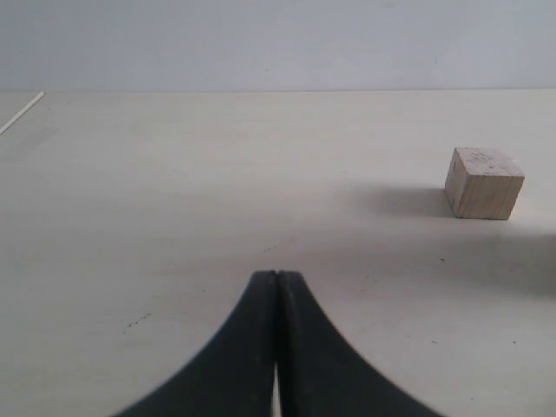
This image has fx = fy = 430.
The real width of the small wooden cube at (485, 178) is roughly 7 centimetres.
The z-distance from the camera to the small wooden cube at (485, 178) is 38 centimetres.
